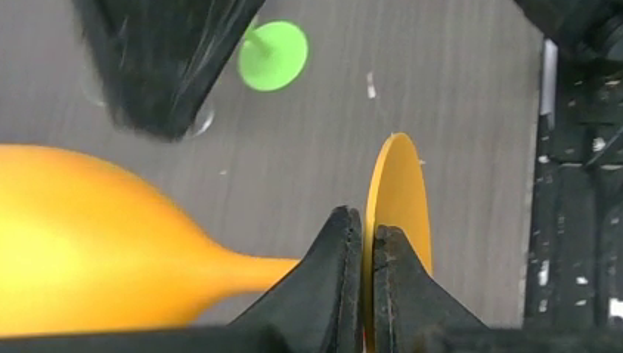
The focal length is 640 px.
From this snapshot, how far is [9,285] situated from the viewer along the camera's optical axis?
17.3cm

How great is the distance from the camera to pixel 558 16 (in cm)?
40.0

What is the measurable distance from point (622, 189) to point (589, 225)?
0.04 m

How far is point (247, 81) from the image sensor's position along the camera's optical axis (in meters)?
0.65

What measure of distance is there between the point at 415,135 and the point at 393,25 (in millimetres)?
114

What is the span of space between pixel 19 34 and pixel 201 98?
0.78m

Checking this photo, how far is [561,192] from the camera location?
1.616 feet

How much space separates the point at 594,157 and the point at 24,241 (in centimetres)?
42.9

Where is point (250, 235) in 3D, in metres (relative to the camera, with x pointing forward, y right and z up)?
(0.602, -0.054, -0.054)

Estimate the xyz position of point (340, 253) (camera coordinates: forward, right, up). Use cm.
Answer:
(11.6, 0.6, -1.4)

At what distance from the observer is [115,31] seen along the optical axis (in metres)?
0.11

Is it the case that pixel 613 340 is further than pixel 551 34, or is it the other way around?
pixel 551 34

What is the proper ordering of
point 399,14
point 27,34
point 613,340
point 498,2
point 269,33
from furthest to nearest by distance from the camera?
1. point 27,34
2. point 269,33
3. point 399,14
4. point 498,2
5. point 613,340

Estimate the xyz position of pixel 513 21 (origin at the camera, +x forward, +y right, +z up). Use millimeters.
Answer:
(549, 180, 139)

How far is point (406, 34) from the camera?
589 millimetres

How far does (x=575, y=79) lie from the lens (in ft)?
1.65

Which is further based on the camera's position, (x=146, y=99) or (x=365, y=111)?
(x=365, y=111)

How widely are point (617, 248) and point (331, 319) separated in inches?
17.43

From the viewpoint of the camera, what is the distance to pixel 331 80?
1.999 feet

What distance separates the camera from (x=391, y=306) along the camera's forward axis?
0.297ft

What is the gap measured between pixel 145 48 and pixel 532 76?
47.2 centimetres

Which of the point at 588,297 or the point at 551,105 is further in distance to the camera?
the point at 551,105

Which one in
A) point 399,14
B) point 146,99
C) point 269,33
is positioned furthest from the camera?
point 269,33
